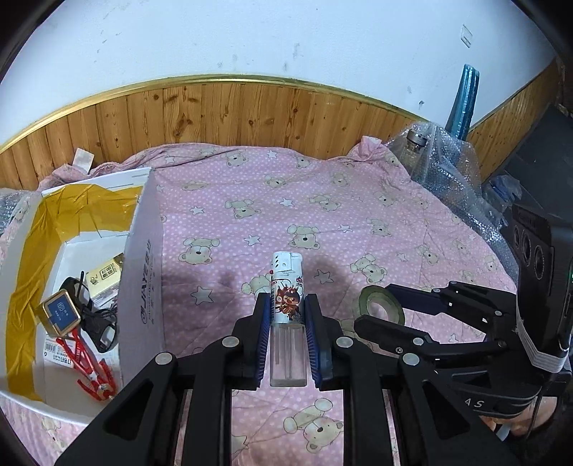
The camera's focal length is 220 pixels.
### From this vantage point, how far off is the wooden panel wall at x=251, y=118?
18.9 inches

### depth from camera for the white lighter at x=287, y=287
4.9 inches

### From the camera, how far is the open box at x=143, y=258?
7.7 inches

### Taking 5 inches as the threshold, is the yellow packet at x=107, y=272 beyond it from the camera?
yep

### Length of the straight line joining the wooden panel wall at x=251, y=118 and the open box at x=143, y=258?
17.2 inches

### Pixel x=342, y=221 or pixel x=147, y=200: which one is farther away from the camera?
pixel x=342, y=221

